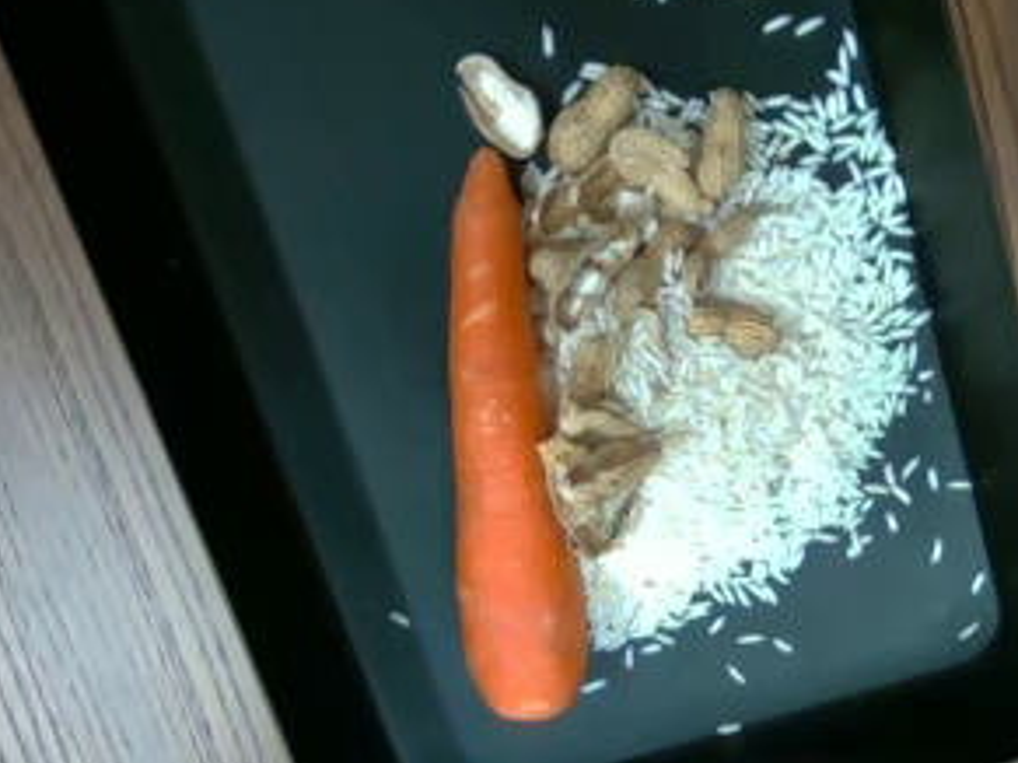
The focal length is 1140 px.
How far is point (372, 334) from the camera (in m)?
0.28
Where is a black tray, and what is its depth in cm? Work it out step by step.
Pixel: (232, 50)
Edges: (163, 430), (987, 207)
Size in the image = √((987 - 163)² + (430 - 207)²) = 854 px
Actual size ≈ 19.2 cm
Depth = focal length × actual size / size in the image = 1140 × 19.2 / 854 = 25.6 cm
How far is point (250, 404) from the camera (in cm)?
28.4
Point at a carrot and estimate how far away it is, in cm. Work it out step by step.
Pixel: (519, 589)
Edges: (473, 160), (535, 720)
Size in the image = √((535 - 473)² + (720 - 160)²) = 563 px
Actual size ≈ 13.2 cm
Depth = focal length × actual size / size in the image = 1140 × 13.2 / 563 = 26.7 cm
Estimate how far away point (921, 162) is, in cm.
26.3
